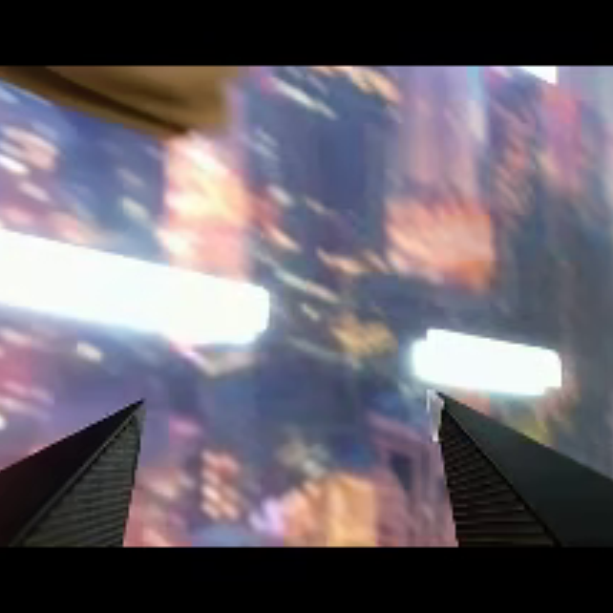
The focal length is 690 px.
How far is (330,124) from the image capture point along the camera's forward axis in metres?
0.435

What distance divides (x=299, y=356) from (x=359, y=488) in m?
0.092

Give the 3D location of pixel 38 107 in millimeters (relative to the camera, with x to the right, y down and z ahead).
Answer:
(-126, -94, 321)

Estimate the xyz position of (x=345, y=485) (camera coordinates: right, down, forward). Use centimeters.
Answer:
(2.3, 10.8, 41.4)

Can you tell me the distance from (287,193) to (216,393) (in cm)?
12.7

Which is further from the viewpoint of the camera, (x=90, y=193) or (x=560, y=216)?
(x=560, y=216)

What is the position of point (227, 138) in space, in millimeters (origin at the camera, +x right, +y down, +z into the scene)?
(-44, -94, 387)

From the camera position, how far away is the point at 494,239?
1.744 ft

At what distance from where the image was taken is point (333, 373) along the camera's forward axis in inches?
16.43

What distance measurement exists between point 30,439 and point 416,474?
25.1 cm

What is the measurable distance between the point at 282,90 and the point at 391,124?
0.092 meters

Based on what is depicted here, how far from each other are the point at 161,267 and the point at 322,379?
120mm

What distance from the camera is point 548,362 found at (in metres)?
0.557

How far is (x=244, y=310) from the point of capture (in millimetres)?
381

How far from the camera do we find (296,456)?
1.292 ft

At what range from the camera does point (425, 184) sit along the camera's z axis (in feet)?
1.599

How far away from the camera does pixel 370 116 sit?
0.458m

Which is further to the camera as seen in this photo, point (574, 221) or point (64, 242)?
point (574, 221)

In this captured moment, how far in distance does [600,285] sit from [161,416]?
1.438ft

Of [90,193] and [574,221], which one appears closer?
[90,193]

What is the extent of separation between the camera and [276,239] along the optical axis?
401 mm
